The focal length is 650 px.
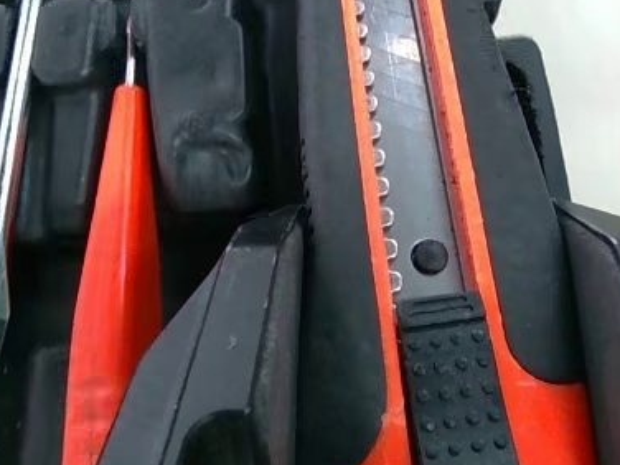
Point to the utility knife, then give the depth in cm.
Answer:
[416, 243], 8.9 cm

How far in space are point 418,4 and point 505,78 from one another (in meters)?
0.020

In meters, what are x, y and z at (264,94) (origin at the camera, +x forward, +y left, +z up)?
(0.127, 0.009, 0.027)

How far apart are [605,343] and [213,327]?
0.043 meters

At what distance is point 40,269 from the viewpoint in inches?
4.77

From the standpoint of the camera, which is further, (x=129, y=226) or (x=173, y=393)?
(x=129, y=226)

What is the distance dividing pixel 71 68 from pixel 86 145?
0.016m

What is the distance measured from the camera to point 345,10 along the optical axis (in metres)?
0.103

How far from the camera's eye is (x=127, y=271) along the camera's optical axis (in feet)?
0.352

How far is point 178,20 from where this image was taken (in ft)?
0.410

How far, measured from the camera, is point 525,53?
10.5 centimetres

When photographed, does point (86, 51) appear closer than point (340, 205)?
No

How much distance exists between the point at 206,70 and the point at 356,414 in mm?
72

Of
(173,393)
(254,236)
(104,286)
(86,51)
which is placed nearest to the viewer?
(173,393)

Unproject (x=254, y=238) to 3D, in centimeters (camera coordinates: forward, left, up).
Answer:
(8.3, 0.7, -0.1)

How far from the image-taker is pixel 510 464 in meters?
0.071

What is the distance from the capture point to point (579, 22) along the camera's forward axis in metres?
0.142

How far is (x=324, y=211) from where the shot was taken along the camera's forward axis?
9.0 cm
